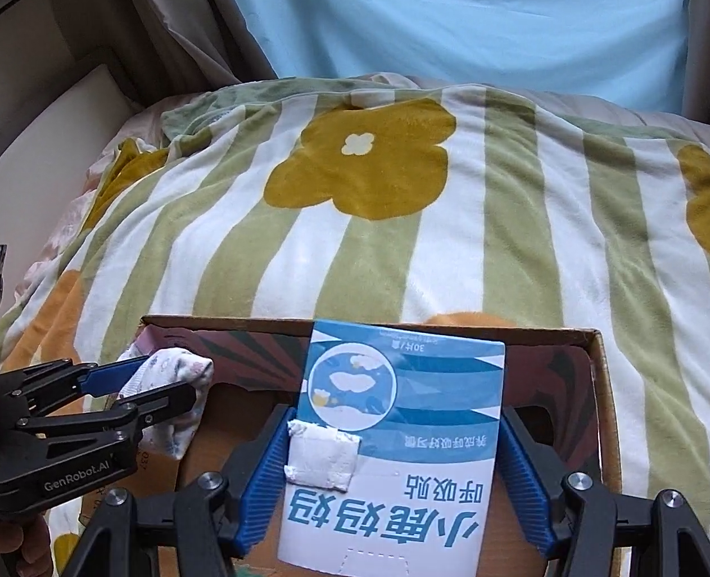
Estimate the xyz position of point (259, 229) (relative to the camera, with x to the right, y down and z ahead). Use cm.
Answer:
(-10.8, -6.8, 37.5)

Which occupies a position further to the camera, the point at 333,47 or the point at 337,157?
the point at 333,47

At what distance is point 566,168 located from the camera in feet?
1.162

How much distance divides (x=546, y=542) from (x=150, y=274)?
0.422m

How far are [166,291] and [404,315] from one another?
25.8cm

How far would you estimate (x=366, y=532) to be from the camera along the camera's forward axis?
0.258ft

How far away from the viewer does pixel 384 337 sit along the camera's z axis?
0.111 meters

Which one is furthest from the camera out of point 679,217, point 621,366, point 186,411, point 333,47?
point 333,47

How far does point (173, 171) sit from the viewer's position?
0.461 meters

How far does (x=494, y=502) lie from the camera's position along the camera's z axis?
7.03 inches

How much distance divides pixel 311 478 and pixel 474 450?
0.048 metres

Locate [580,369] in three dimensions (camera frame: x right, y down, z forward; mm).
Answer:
(116, 40, 146)

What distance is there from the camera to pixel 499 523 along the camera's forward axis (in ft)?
0.553

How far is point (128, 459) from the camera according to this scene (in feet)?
0.352

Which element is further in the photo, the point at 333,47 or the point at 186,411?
the point at 333,47

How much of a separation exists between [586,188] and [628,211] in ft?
0.194

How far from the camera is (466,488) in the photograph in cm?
8.2

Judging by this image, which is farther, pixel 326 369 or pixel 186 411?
pixel 186 411

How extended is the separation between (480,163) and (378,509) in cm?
37.9

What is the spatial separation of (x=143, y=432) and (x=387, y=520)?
158mm

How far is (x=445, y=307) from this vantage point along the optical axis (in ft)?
0.870

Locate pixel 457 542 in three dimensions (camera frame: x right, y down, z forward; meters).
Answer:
(0.027, 0.070, 0.074)

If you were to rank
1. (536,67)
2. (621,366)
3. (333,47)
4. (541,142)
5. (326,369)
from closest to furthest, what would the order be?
(326,369), (621,366), (541,142), (536,67), (333,47)
